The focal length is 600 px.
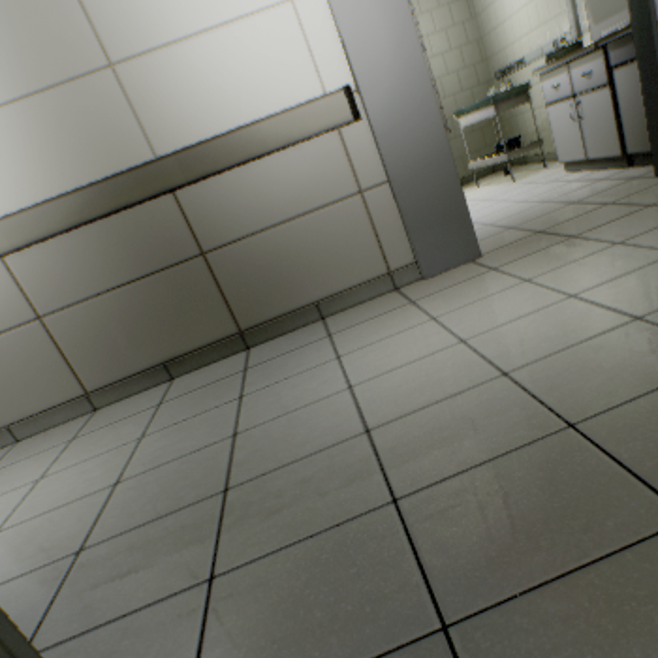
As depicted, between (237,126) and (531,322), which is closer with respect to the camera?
(531,322)

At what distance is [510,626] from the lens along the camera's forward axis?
93 cm

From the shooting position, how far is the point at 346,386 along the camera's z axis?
8.18 feet

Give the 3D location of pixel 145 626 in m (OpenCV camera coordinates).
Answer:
(-0.43, 0.71, 1.40)

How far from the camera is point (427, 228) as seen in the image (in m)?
3.79

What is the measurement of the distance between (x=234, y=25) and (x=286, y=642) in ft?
10.9

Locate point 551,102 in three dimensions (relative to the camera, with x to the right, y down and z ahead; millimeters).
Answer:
(2104, -2065, 5811)

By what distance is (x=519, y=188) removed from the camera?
624 cm

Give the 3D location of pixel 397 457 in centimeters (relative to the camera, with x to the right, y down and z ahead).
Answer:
(20, 38, 170)

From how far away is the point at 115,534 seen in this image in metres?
1.99

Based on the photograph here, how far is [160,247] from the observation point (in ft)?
12.4

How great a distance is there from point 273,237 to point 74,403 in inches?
62.1

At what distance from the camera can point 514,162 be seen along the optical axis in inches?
342

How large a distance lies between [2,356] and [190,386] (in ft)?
3.74

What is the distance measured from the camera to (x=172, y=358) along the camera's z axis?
12.8 feet

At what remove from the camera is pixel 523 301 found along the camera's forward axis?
265 cm

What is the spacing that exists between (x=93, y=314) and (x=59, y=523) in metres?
1.76

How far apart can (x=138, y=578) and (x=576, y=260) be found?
241cm

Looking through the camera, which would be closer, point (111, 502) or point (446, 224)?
point (111, 502)

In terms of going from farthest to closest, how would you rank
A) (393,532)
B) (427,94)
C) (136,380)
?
(136,380), (427,94), (393,532)

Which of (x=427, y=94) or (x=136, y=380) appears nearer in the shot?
(x=427, y=94)

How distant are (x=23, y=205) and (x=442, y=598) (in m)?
3.40

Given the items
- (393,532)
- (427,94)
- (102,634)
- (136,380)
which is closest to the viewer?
(393,532)
